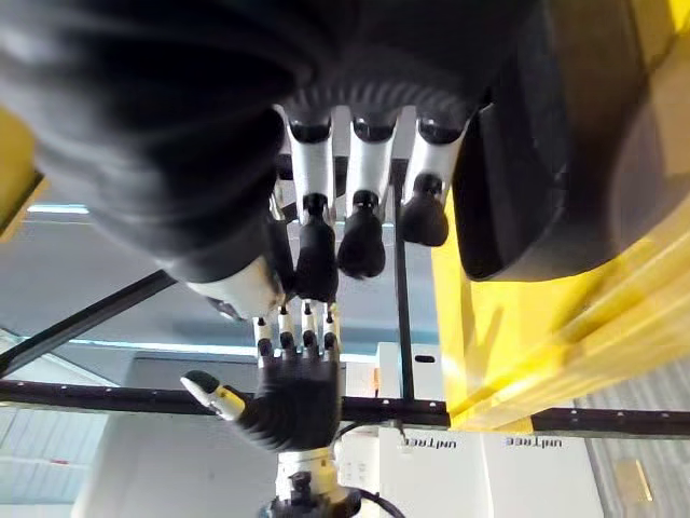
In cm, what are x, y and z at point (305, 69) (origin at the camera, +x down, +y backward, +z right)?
(-3.4, -5.6, -0.4)

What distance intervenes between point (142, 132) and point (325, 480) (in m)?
0.302

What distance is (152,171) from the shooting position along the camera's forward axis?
52mm

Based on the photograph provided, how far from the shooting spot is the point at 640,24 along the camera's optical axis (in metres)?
0.109

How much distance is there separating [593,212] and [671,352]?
2.76 inches

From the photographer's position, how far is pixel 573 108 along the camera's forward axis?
0.373 ft

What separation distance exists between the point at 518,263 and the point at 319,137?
0.104 meters

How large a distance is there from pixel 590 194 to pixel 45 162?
0.509 ft

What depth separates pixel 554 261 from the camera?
5.73 inches

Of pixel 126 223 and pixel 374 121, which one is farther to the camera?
pixel 374 121

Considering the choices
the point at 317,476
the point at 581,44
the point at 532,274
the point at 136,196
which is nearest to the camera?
the point at 136,196

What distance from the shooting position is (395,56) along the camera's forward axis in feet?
0.212

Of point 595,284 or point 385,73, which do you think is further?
point 595,284

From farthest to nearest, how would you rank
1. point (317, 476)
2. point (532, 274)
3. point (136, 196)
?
point (317, 476) > point (532, 274) > point (136, 196)

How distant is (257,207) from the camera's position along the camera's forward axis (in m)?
0.070

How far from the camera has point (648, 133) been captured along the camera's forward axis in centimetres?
11.4

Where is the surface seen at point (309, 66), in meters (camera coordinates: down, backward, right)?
(-0.034, -0.056, -0.003)

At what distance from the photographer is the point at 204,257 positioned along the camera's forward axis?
0.231 ft

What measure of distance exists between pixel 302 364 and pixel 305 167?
19.2cm

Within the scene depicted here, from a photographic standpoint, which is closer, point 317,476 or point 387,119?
point 387,119

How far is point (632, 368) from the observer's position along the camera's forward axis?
15.1 cm

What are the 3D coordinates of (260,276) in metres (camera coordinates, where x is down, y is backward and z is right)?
(0.000, -0.091, -0.018)

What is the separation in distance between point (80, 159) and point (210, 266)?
2.9cm
